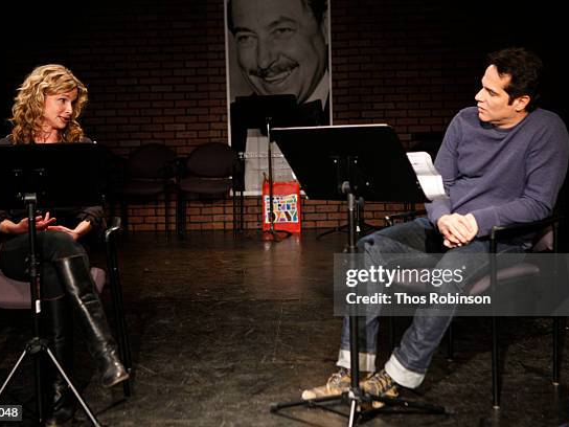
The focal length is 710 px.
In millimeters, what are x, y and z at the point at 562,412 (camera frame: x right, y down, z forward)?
(946, 679, 2427)

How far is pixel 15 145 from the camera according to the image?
224 cm

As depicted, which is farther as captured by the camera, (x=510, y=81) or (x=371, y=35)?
(x=371, y=35)

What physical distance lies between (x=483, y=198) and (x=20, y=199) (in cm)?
170

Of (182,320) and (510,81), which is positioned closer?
(510,81)

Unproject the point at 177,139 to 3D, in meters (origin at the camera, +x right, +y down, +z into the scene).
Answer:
(-1.10, -0.76, 7.28)

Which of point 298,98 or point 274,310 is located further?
point 298,98

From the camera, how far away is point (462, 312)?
2766mm

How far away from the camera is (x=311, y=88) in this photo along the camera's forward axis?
716 cm

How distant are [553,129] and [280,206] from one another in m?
4.37

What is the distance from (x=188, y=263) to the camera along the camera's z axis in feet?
17.3

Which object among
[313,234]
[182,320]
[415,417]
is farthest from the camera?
[313,234]

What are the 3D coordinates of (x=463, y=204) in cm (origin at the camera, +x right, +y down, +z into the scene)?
(71, -4, 282)

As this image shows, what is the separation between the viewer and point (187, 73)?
7223mm

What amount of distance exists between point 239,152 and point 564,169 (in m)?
4.82

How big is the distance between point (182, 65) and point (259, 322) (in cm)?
426

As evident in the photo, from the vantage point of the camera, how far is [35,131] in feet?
9.32

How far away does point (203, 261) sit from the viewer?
211 inches

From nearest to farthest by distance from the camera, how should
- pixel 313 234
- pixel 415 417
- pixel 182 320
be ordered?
pixel 415 417 → pixel 182 320 → pixel 313 234

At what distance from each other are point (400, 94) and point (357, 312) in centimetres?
522

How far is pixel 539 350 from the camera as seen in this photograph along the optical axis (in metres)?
3.09

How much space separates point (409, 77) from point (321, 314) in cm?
413

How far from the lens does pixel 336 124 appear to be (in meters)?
7.12
